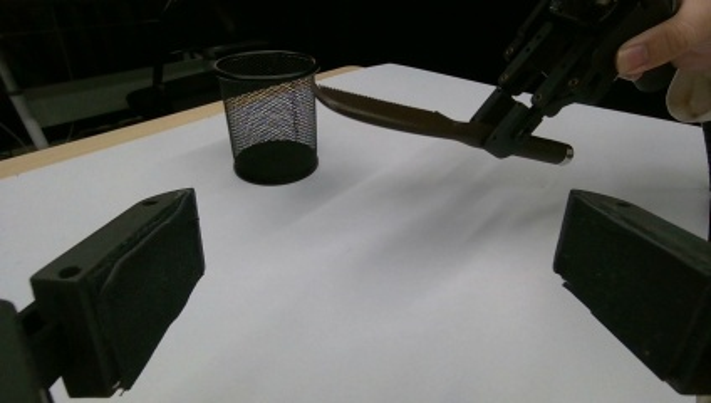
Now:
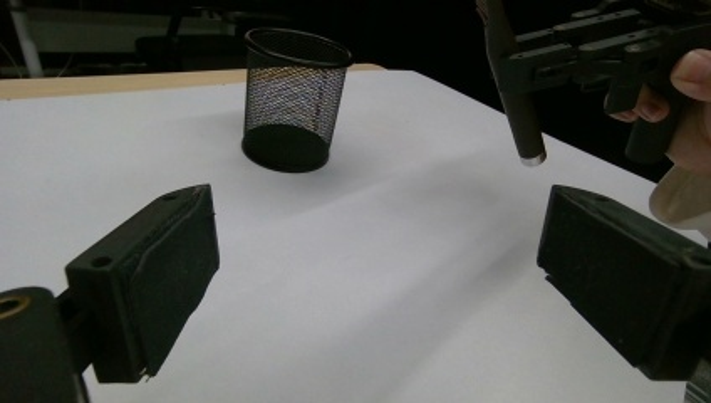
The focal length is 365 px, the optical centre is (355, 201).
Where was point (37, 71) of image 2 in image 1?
[44, 146]
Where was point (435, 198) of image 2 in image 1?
[427, 179]
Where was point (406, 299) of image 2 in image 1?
[411, 278]
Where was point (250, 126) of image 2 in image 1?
[238, 150]
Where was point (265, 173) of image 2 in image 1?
[259, 189]
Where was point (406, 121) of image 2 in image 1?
hidden
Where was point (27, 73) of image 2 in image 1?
[36, 149]
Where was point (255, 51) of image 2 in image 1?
[225, 78]
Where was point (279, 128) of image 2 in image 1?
[263, 145]
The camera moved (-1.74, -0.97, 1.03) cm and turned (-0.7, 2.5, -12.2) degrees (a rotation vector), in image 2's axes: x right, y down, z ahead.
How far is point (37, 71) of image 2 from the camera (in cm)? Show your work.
Match in image 1: (44, 146)
Lens distortion: small
Corrected for the turn = (44, 146) rotated by (0.7, -2.5, 12.2) degrees = (35, 70)
Disparity in x = 35 − 37 = -2 px, too small to triangulate
Estimated depth ≈ 129.5 cm
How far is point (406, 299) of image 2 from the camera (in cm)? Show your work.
Match in image 1: (411, 278)
Lens distortion: small
Corrected for the turn = (411, 278) rotated by (0.7, -2.5, 12.2) degrees = (378, 281)
Disparity in x = 378 − 406 = -28 px
Pixels from centre = 378 − 355 = 23 px
Depth = (focal length × move right − pixels from centre × move ahead) / disparity = (365 × (-1.74) − 23 × 1.03) / (-28) = (-635.1 − 23.69) / (-28) = -658.79 / (-28) = 23.5 cm
